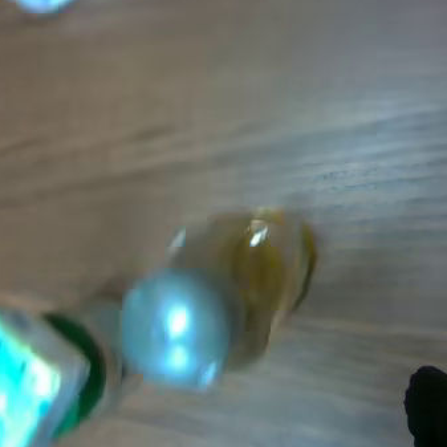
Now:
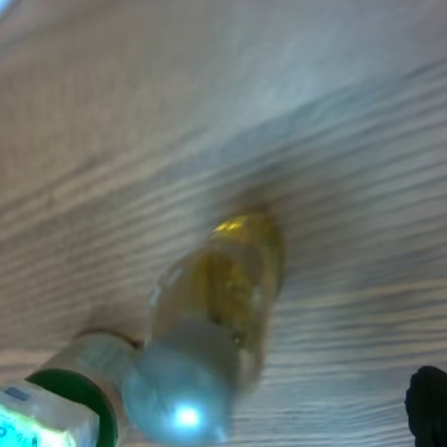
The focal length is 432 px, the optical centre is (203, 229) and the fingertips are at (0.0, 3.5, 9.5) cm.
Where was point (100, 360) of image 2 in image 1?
[105, 320]
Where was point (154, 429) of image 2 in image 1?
[144, 355]
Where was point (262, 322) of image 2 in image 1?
[276, 303]
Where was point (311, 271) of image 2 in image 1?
[337, 291]
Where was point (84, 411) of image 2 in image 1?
[77, 354]
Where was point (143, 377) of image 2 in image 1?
[145, 294]
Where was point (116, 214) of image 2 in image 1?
[162, 187]
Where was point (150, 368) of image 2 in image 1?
[154, 289]
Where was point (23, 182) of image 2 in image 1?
[83, 137]
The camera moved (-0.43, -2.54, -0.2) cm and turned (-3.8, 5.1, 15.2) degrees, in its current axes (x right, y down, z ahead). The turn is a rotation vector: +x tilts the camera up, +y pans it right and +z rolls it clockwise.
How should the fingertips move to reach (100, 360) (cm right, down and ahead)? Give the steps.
In image 1: (105, 320)
Lens distortion: small
Corrected for the turn = (105, 320) rotated by (3.8, -5.1, -15.2) degrees = (90, 320)
Disparity in y = 320 - 360 = -40 px
Pixels from centre = 320 - 229 = 91 px
Depth = (focal length * move down - pixels from centre * move ahead) / disparity = (432 * (-2.54) - 91 * (-0.2)) / (-40) = (-1097.28 - (-18.2)) / (-40) = -1079.08 / (-40) = 27.0 cm
Right of the camera = (x - centre x) * depth / focal length = (100 - 203) * 27.0 / 432 = -6.4 cm
Down from the camera = (y - centre y) * depth / focal length = (360 - 229) * 27.0 / 432 = 8.2 cm
Offset = (right, down, depth) - fingertips = (-6.4, 8.2, 27.0) - (0.0, 3.5, 9.5) = (-6.4, 4.7, 17.5) cm
Between the fingers? no
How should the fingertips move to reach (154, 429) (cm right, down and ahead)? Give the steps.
In image 1: (144, 355)
Lens distortion: small
Corrected for the turn = (144, 355) rotated by (3.8, -5.1, -15.2) degrees = (138, 342)
Disparity in y = 342 - 429 = -87 px
Pixels from centre = 342 - 229 = 113 px
Depth = (focal length * move down - pixels from centre * move ahead) / disparity = (432 * (-2.54) - 113 * (-0.2)) / (-87) = (-1097.28 - (-22.6)) / (-87) = -1074.68 / (-87) = 12.4 cm
Right of the camera = (x - centre x) * depth / focal length = (154 - 203) * 12.4 / 432 = -1.4 cm
Down from the camera = (y - centre y) * depth / focal length = (429 - 229) * 12.4 / 432 = 5.7 cm
Offset = (right, down, depth) - fingertips = (-1.4, 5.7, 12.4) - (0.0, 3.5, 9.5) = (-1.4, 2.2, 2.9) cm
Between the fingers? no
